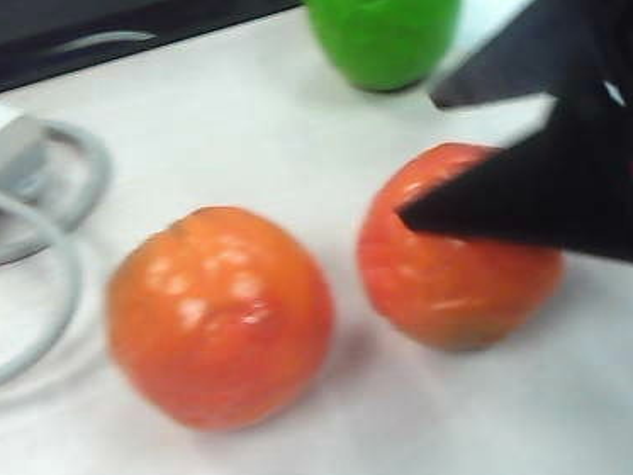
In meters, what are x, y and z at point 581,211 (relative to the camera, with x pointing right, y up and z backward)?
(0.075, 0.008, -0.213)

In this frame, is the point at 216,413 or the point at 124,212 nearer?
the point at 216,413

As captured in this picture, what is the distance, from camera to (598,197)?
0.686 ft

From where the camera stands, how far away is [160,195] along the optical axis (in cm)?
37.8

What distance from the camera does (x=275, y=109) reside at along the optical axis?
41.0cm

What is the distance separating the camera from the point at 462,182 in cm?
23.2

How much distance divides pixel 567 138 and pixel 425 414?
125 mm

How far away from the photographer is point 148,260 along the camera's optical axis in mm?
255

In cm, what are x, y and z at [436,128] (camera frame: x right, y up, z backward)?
(6.0, 5.5, -38.4)

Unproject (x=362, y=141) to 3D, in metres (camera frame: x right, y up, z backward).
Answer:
(0.023, 0.048, -0.385)

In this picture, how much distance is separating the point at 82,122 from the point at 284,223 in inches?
5.29

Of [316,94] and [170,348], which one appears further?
[316,94]

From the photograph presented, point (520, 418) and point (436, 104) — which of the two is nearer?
point (520, 418)

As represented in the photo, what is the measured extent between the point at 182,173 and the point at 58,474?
154 millimetres

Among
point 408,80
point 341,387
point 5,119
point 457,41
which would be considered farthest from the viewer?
point 457,41

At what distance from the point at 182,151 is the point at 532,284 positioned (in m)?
0.205

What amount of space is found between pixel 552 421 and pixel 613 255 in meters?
0.089

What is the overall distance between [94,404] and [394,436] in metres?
0.117

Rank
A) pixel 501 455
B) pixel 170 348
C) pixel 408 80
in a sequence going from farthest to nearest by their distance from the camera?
pixel 408 80 > pixel 501 455 > pixel 170 348

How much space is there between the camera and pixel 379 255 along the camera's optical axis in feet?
0.863

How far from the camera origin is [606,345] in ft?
0.953

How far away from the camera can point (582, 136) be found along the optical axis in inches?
7.71

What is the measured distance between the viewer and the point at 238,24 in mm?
467
